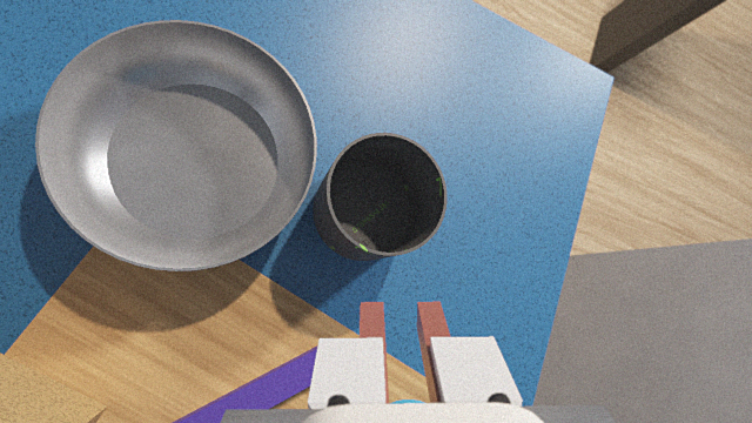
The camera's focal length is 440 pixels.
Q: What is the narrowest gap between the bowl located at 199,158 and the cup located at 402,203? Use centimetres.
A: 0.6cm
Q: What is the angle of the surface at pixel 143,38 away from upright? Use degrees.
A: 8°
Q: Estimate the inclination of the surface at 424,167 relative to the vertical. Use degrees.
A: 0°
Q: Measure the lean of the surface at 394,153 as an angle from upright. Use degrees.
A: 0°
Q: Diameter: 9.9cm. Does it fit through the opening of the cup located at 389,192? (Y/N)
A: N
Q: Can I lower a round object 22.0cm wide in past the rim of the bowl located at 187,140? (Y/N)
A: N
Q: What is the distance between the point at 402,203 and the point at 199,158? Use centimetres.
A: 12.1cm
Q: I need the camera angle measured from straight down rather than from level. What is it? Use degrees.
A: 18°
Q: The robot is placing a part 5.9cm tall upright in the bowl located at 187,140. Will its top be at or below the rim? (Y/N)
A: N
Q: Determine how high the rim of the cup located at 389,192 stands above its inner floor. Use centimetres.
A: 5.1cm
